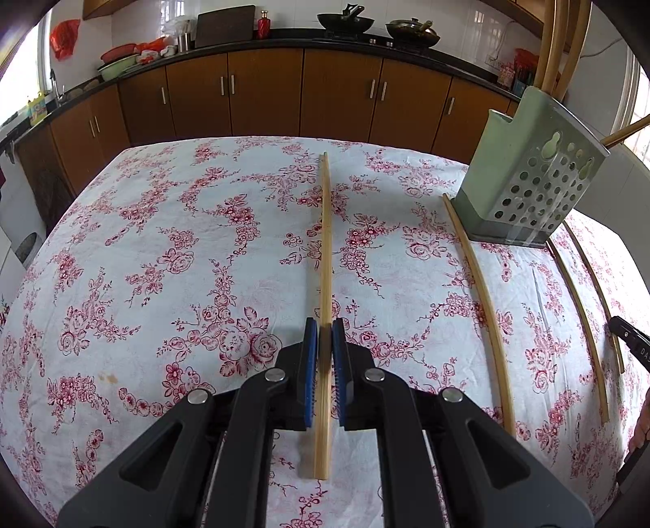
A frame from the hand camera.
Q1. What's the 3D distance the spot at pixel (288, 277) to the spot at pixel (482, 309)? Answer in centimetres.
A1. Around 13.3 centimetres, point to point.

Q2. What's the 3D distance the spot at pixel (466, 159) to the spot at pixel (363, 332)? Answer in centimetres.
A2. Around 157.1 centimetres, point to point.

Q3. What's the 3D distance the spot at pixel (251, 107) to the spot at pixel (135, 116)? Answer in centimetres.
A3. Around 78.4 centimetres, point to point.

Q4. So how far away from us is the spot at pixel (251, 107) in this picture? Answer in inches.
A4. Estimated at 42.3 inches.

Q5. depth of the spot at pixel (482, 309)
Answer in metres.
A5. Roughly 0.147 metres.

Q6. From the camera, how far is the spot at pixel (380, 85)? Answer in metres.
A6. It's 0.983 metres away.

